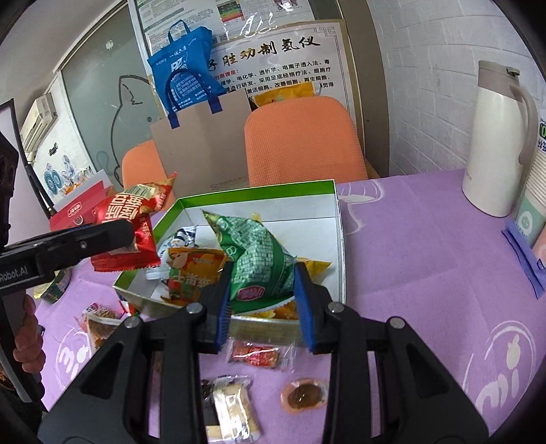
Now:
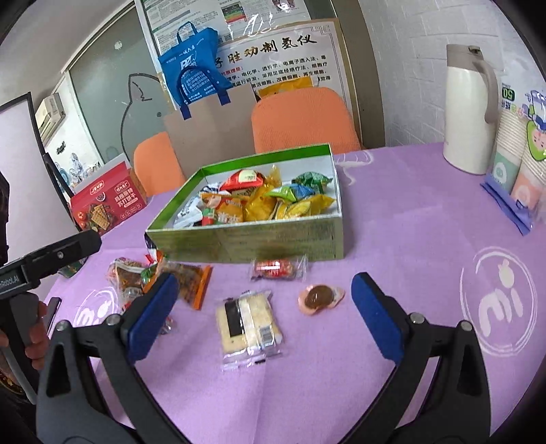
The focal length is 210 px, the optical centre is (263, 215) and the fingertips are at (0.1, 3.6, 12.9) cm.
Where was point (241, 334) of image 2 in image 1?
[216, 425]
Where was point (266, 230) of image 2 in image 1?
[244, 322]
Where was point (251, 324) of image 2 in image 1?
[226, 417]
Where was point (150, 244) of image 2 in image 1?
[120, 296]
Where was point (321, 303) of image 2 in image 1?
[307, 404]
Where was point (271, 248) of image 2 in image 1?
[252, 330]
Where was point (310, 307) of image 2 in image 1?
[293, 405]
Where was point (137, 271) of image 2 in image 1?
[110, 322]
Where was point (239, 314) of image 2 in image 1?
[213, 405]
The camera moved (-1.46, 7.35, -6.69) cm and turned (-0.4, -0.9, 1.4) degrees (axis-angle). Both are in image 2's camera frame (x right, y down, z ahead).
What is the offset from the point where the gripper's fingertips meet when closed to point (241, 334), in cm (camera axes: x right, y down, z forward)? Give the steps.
In image 1: (216, 425)
Lens distortion: too large to triangulate
Depth ≈ 18.2 cm
Right of the camera ≈ -2.1 cm
Down from the camera ≈ 11.7 cm
Offset = (right, down, depth) - fingertips = (-2.1, 11.7, 18.2) - (0.1, 3.6, 12.9) = (-2.2, 8.1, 5.3) cm
Would closing now pinch that exact spot? no
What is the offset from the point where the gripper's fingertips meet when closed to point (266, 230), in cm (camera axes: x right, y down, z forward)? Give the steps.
In image 1: (244, 322)
Lens distortion: too large to triangulate
Depth ≈ 22.5 cm
Right of the camera = (x - centre x) × depth / focal length = (266 - 263) × 22.5 / 210 = 0.3 cm
Down from the camera = (y - centre y) × depth / focal length = (230 - 215) × 22.5 / 210 = 1.6 cm
Offset = (right, down, depth) - fingertips = (0.3, 1.6, 22.5) - (0.1, 3.6, 12.9) = (0.2, -2.0, 9.6) cm
Would closing now pinch that exact spot? no
